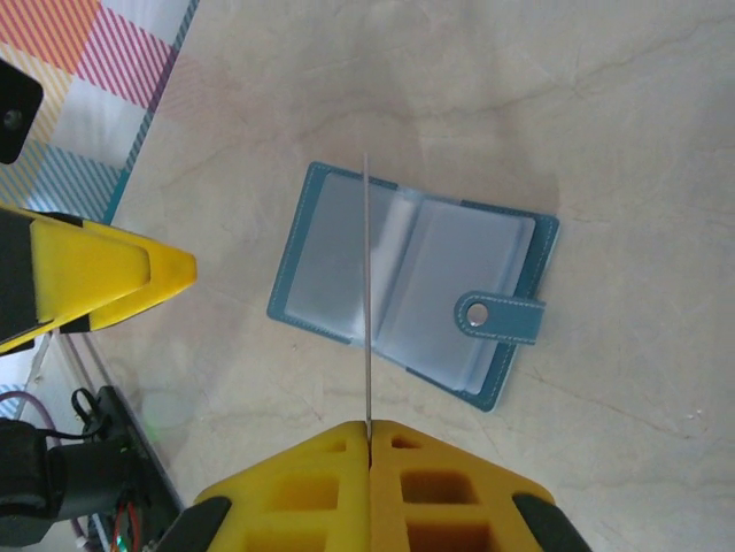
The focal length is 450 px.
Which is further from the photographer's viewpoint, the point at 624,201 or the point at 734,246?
the point at 624,201

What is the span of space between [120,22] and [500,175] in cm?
52.4

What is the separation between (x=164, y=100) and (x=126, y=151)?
0.113 meters

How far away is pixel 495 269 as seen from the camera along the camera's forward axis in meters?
0.234

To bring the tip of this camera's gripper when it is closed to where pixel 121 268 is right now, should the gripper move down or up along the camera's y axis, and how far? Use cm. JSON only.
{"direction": "up", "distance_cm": 3.8}

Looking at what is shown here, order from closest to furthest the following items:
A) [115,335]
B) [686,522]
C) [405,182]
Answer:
[686,522] → [405,182] → [115,335]

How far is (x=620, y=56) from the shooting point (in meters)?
0.222

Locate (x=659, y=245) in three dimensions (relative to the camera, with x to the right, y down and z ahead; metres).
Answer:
(0.131, -0.014, 0.198)

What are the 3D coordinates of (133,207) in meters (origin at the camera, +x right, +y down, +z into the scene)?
(-0.272, -0.083, 0.534)

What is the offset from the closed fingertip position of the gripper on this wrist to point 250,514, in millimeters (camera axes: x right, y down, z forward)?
(-16, -4, -33)

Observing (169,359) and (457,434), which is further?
(169,359)

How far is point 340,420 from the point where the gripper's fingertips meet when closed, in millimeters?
206

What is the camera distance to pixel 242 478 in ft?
0.225

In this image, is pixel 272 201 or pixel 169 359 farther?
pixel 169 359

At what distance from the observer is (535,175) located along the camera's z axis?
238 millimetres

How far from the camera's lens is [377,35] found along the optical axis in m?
0.330

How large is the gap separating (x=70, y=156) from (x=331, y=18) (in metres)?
0.396

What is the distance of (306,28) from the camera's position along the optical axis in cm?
38.6

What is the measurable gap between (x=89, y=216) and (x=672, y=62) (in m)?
0.651

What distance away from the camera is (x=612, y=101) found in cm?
22.0

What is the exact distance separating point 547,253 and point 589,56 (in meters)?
0.106

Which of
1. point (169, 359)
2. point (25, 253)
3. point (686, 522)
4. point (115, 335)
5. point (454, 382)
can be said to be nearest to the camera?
point (25, 253)

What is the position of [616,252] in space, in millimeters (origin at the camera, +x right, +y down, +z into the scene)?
(118, -12, 208)

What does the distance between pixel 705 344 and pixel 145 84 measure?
0.644 meters

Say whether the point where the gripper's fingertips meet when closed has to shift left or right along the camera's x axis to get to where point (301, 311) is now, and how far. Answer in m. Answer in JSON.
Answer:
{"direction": "left", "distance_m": 0.039}

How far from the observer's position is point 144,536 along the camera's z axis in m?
0.387

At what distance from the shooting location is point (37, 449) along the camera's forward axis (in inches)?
14.35
